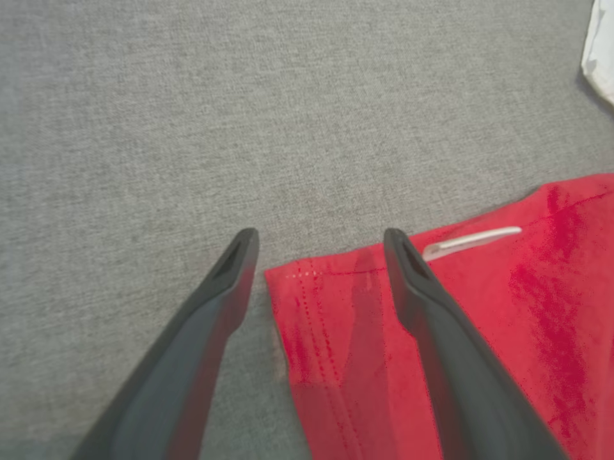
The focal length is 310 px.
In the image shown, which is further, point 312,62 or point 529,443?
point 312,62

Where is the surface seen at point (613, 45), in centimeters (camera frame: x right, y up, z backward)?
(22.1, 13.2, -20.1)

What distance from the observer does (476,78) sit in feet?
0.534

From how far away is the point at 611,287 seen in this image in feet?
0.439

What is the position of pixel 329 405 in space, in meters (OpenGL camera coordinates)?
(0.008, -0.064, -0.114)

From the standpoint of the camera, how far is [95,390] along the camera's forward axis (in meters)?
0.102

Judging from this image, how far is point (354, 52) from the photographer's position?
0.151 metres

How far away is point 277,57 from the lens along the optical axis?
142 millimetres

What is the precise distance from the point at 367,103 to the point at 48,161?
13.4cm

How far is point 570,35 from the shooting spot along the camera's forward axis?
19.2 centimetres

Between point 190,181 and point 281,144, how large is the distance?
1.59 inches

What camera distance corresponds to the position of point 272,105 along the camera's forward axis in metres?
0.135

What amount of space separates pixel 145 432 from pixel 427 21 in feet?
0.701

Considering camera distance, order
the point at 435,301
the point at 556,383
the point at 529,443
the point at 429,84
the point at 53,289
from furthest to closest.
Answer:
1. the point at 429,84
2. the point at 556,383
3. the point at 53,289
4. the point at 435,301
5. the point at 529,443

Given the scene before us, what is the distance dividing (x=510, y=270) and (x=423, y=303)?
9.0 cm

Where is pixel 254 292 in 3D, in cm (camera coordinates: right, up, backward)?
(-1.9, -2.3, -11.8)

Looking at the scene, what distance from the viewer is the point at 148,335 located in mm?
108

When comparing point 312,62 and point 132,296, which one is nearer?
point 132,296

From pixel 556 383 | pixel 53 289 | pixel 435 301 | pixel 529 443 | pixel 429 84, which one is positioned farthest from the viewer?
pixel 429 84

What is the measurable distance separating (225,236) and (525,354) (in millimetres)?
135

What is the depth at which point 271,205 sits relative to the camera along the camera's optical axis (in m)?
0.126

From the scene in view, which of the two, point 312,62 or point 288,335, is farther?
point 312,62

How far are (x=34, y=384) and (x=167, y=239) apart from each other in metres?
0.062
